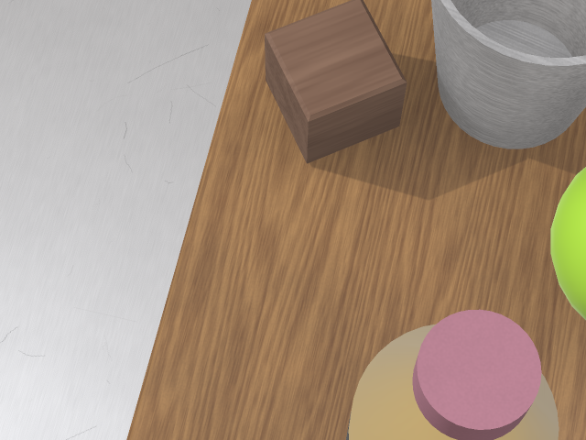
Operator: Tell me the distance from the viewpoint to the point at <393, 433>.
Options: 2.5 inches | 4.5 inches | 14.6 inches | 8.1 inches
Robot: 14.6 inches
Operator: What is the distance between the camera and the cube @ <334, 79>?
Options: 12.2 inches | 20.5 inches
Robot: 20.5 inches
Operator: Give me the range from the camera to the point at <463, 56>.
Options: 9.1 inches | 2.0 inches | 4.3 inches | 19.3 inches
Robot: 19.3 inches
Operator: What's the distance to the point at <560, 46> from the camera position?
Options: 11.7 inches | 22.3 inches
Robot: 22.3 inches
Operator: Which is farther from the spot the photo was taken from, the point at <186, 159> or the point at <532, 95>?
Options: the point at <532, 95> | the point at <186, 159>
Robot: the point at <186, 159>
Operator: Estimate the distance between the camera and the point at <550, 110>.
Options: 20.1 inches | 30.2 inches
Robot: 20.1 inches
